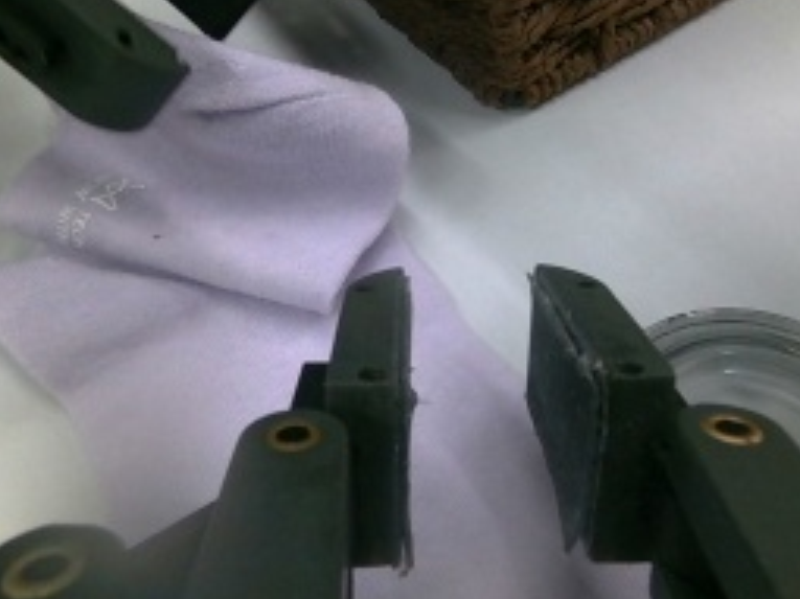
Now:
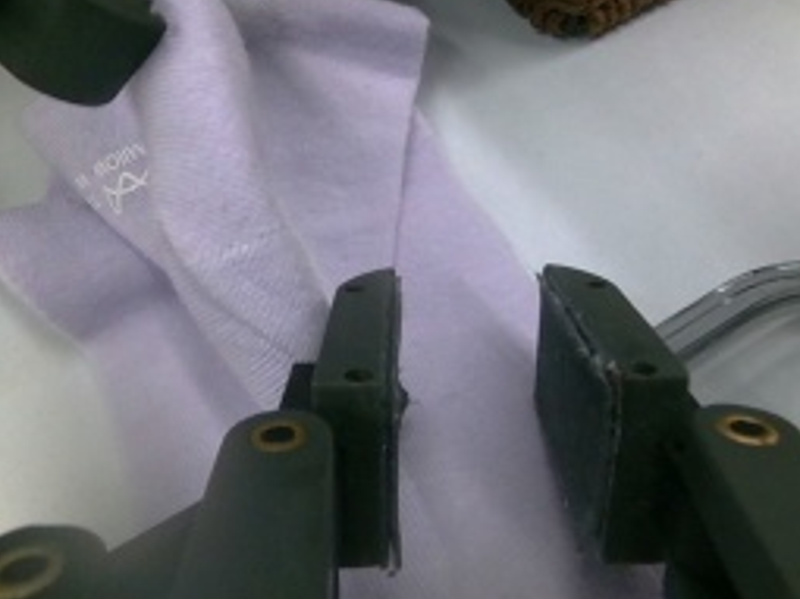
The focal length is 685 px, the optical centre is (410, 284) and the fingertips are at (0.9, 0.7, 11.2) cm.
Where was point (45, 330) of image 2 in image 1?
[28, 383]
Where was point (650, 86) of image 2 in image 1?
[581, 151]
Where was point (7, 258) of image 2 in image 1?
out of view
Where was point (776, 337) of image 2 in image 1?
[688, 376]
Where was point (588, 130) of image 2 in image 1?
[525, 192]
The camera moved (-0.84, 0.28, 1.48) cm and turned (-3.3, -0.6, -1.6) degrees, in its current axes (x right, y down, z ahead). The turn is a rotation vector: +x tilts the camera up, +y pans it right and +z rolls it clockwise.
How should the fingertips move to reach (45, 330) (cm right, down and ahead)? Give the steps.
In image 1: (28, 383)
Lens distortion: small
Without the rotation = (28, 383) rotated by (3.3, 0.6, 1.6) degrees = (38, 332)
Shift in x = 38 − 45 = -7 px, too small to triangulate
Depth by eye ≈ 13.8 cm
Right of the camera = (x − centre x) × depth / focal length = (45 − 410) × 13.8 / 685 = -7.4 cm
Down from the camera = (y − centre y) × depth / focal length = (330 − 284) × 13.8 / 685 = 0.9 cm
Offset = (right, down, depth) − fingertips = (-7.4, 0.9, 13.8) − (0.9, 0.7, 11.2) = (-8.3, 0.2, 2.6) cm
Between the fingers? no
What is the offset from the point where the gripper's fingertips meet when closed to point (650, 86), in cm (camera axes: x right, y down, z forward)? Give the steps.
In image 1: (581, 151)
Lens distortion: small
Without the rotation = (581, 151) rotated by (3.3, 0.6, 1.6) degrees = (595, 114)
Shift in x = 595 − 650 = -55 px
Pixels from centre = 595 − 410 = 185 px
Depth = (focal length × move right − pixels from centre × move ahead) / shift = (685 × (-0.84) − 185 × 1.48) / (-55) = (-575.4 − 273.8) / (-55) = -849.2 / (-55) = 15.4 cm
Right of the camera = (x − centre x) × depth / focal length = (650 − 410) × 15.4 / 685 = 5.4 cm
Down from the camera = (y − centre y) × depth / focal length = (86 − 284) × 15.4 / 685 = -4.5 cm
Offset = (right, down, depth) − fingertips = (5.4, -4.5, 15.4) − (0.9, 0.7, 11.2) = (4.5, -5.2, 4.2) cm
Between the fingers? no
